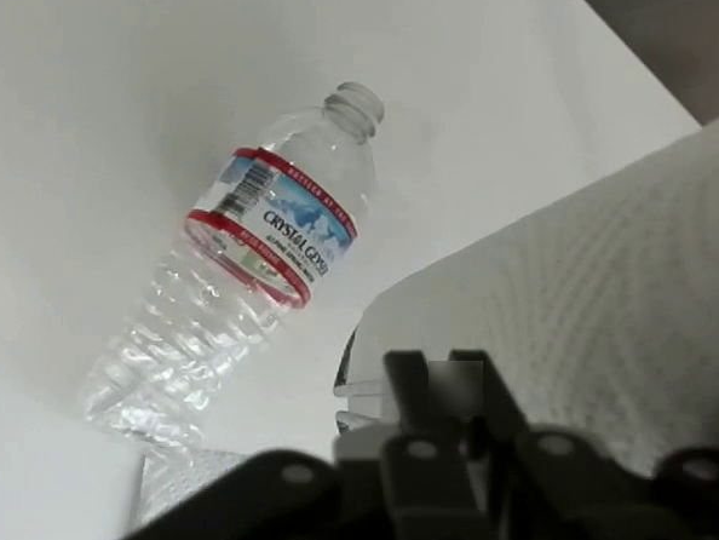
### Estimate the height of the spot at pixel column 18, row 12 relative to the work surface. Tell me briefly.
Its height is 0mm.

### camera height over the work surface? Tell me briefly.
The camera is at 404mm.

